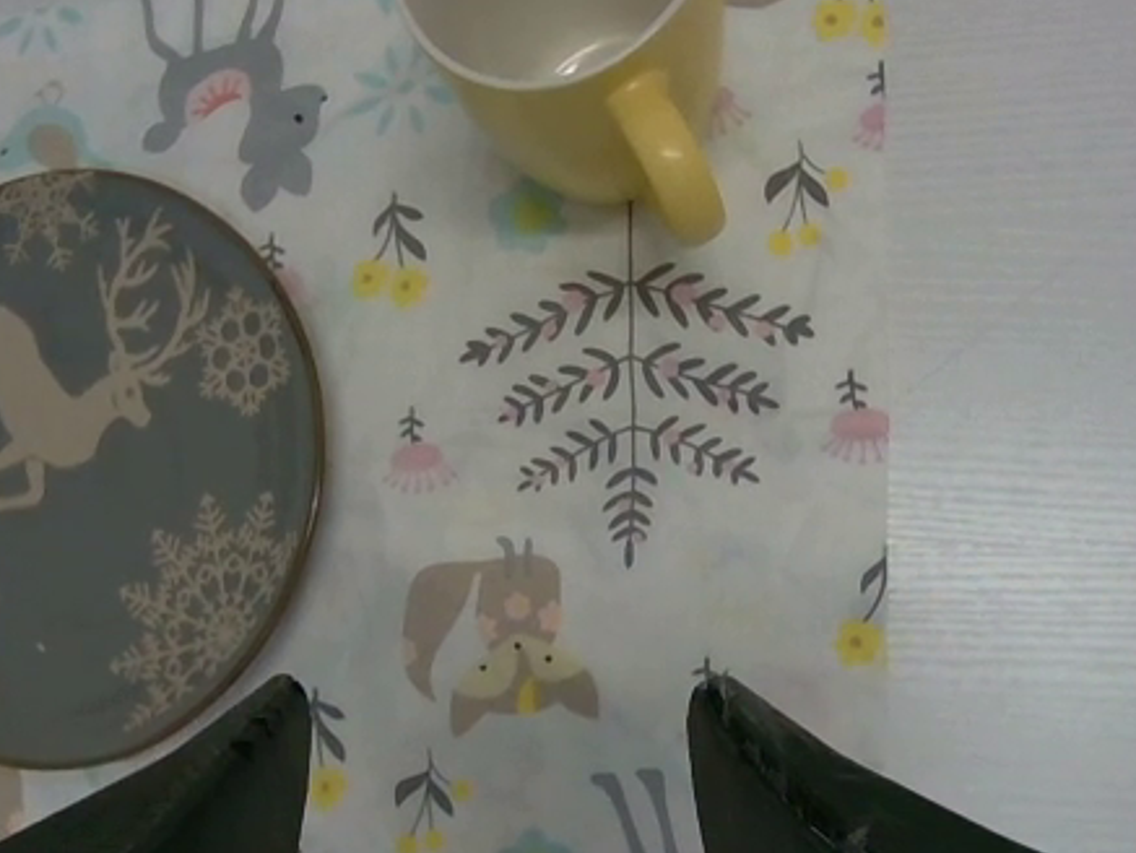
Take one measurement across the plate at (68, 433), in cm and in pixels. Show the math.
Physical span ≈ 21.1 cm
Opposite edges: (35, 765), (94, 172)
Span in pixels = sqrt((94 - 35)^2 + (765 - 172)^2) = 596 px
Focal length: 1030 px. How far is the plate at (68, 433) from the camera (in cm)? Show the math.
Distance from the camera = focal length * physical span / span in pixels = 1030 * 21.1 / 596 = 36.5 cm
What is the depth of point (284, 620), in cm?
35.1
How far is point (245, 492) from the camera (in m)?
0.350
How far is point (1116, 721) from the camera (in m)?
0.287
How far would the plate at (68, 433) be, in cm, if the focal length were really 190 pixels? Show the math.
Distance from the camera = focal length * physical span / span in pixels = 190 * 21.1 / 596 = 6.7 cm
